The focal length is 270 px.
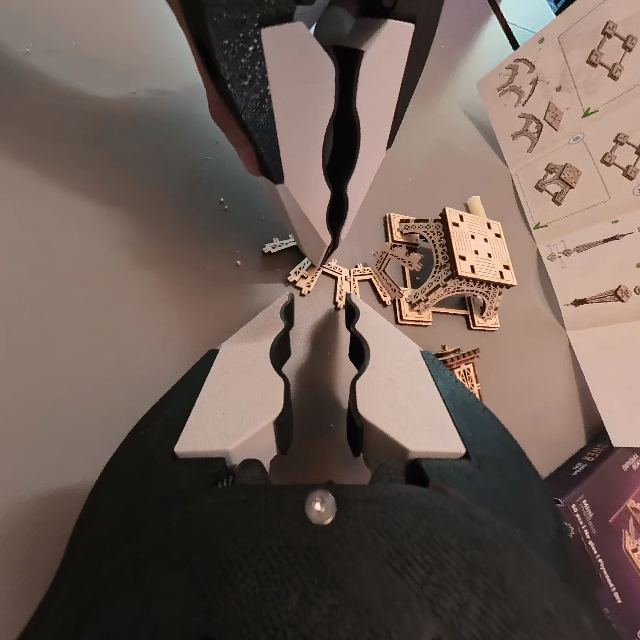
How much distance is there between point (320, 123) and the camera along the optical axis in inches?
3.75

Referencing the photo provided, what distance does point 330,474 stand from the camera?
0.135m

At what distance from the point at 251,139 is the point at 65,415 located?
0.130 meters

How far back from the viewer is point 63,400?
0.367ft

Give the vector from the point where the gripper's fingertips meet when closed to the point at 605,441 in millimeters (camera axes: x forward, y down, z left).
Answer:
(33, 98, -198)

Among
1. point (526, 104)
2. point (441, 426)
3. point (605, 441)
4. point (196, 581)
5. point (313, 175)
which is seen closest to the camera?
point (196, 581)

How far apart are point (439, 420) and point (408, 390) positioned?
0.037 ft

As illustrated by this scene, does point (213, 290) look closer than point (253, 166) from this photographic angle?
No

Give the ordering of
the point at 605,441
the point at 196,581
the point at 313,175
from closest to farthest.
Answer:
the point at 196,581
the point at 313,175
the point at 605,441

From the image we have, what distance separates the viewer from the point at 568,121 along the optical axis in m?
0.234

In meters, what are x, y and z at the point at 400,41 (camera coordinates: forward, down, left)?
(0.095, -0.098, -0.029)

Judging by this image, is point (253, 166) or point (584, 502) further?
point (584, 502)

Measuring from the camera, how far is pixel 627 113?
212 mm

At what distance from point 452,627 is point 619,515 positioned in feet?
0.691

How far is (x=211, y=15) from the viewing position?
6.4 centimetres

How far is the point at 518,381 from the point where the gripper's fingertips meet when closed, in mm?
156

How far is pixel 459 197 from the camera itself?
23.3cm

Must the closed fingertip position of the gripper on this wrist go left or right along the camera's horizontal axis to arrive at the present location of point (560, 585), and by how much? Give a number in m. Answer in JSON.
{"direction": "right", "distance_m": 0.039}

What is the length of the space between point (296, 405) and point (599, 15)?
36.1 cm

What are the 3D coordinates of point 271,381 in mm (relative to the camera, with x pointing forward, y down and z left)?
(81, 18, 15)

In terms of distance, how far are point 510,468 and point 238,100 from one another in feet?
0.386

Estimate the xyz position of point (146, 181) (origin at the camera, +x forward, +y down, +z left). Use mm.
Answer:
(152, -78, 98)

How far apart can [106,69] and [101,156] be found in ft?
0.218

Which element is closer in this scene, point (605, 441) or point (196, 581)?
point (196, 581)

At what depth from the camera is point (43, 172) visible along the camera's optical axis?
0.136 meters

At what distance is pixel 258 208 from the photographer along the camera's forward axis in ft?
0.553

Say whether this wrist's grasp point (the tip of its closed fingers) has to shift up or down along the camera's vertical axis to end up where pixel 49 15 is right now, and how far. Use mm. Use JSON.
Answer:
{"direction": "up", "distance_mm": 171}
